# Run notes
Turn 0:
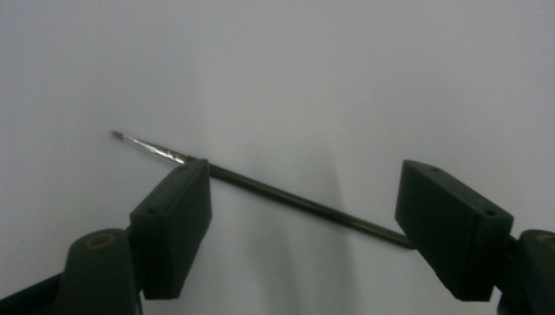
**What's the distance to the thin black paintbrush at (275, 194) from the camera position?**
13.9 centimeters

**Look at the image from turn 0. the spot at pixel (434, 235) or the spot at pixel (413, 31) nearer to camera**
the spot at pixel (434, 235)

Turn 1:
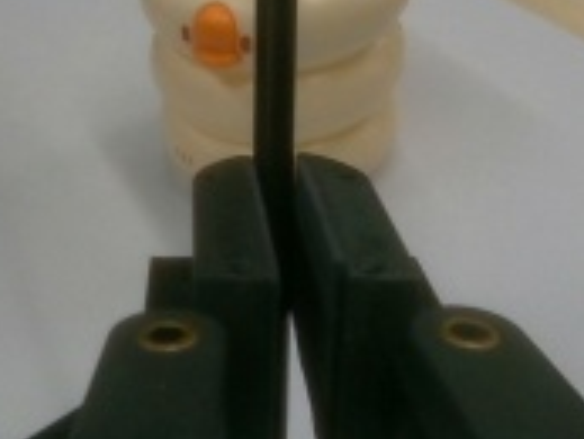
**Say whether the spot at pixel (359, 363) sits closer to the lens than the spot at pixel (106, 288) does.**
yes

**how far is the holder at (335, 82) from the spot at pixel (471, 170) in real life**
8.9 centimeters

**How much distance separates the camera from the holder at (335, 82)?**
26.9 centimeters

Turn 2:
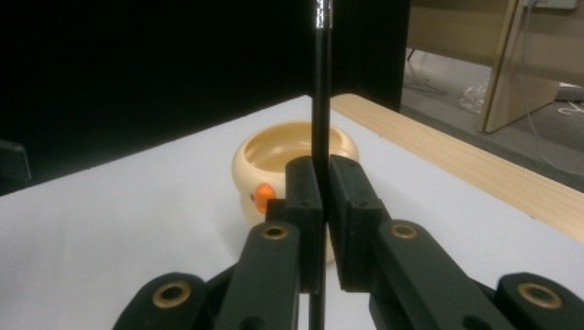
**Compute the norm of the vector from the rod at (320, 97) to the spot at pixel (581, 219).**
35.7 centimeters

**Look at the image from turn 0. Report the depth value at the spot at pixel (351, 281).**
13.8 centimeters

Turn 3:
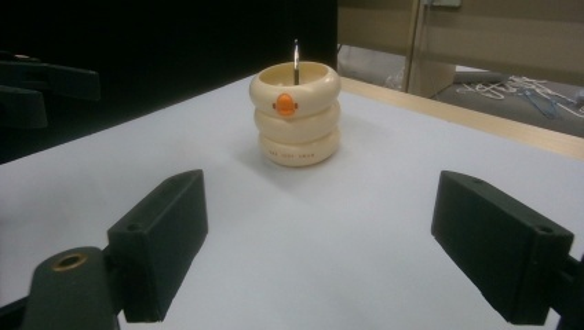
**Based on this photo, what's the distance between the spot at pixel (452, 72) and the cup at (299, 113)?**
224.1 centimeters

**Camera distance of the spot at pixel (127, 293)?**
6.6 centimeters

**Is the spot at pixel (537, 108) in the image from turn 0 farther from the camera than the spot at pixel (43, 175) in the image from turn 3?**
no

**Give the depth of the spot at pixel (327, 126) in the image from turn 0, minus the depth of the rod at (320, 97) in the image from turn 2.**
6.2 centimeters

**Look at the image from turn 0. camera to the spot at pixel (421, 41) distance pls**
17.2 centimeters

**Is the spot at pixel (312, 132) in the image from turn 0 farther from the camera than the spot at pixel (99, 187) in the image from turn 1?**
no

